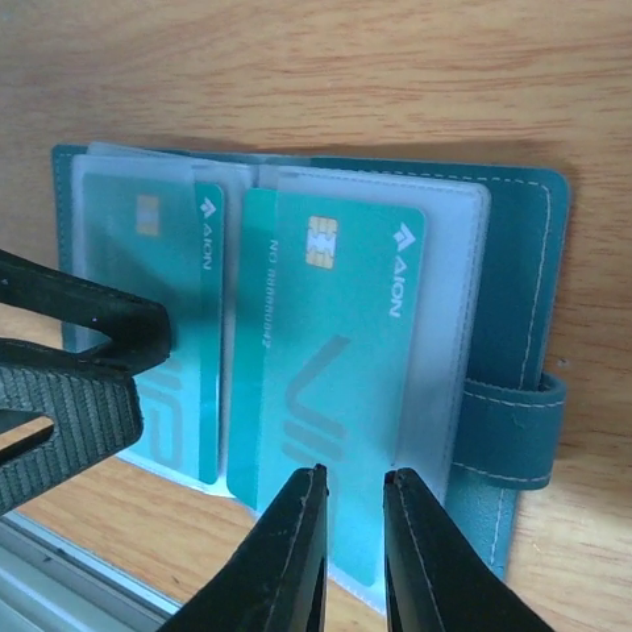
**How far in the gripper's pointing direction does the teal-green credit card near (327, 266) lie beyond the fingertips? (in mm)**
36 millimetres ahead.

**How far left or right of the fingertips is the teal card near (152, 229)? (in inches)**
My estimate is 2.2 inches left.

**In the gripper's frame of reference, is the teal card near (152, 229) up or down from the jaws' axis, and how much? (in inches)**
Go 1.2 inches up.

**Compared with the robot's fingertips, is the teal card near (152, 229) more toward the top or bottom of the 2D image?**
The teal card near (152, 229) is nearer the top of the 2D image than the robot's fingertips.

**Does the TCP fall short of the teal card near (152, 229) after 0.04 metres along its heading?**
Yes

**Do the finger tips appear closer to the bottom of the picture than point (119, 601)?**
No.

